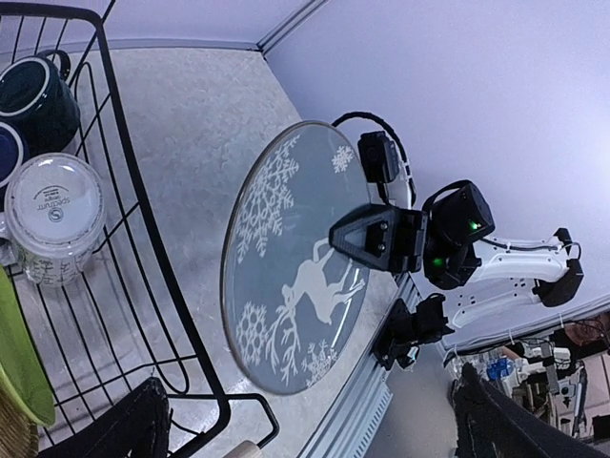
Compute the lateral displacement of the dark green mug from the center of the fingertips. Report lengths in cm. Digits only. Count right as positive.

-24

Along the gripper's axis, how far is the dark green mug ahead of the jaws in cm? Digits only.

19

